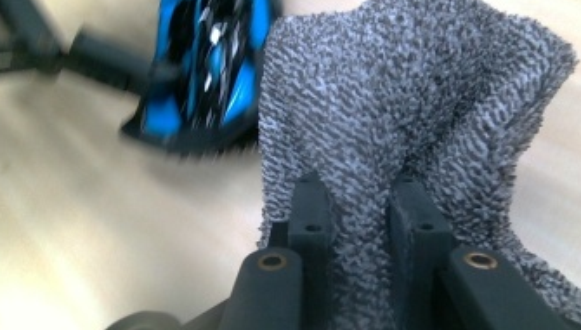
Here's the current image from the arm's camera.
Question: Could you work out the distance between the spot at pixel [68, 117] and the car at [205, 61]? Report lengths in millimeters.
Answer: 104 millimeters

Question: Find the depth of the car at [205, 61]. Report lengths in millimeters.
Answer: 178 millimeters

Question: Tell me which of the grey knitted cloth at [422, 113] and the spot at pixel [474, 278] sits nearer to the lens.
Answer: the spot at pixel [474, 278]

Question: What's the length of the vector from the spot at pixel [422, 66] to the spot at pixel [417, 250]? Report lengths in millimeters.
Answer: 42 millimeters

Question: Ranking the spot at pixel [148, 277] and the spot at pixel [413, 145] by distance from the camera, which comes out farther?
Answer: the spot at pixel [148, 277]

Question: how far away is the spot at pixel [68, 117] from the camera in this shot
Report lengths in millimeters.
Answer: 228 millimeters

